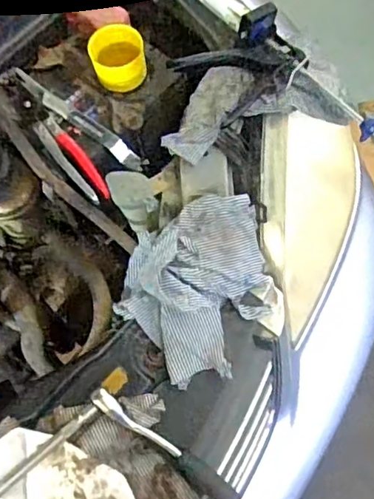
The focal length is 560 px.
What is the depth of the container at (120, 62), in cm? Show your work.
Edges: (117, 24), (117, 93)
Physical size across the line of sight ~ 9.1 cm
Size in the image = 93 - 24 = 69 px
Depth = focal length * physical size / size in the image = 560 * 9.1 / 69 = 73.9 cm
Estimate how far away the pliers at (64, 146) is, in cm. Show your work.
Edges: (35, 114), (105, 199)
Physical size across the line of sight ~ 14.1 cm
Size in the image = sqrt((105 - 35)**2 + (199 - 114)**2) = 110 px
Depth = focal length * physical size / size in the image = 560 * 14.1 / 110 = 71.8 cm
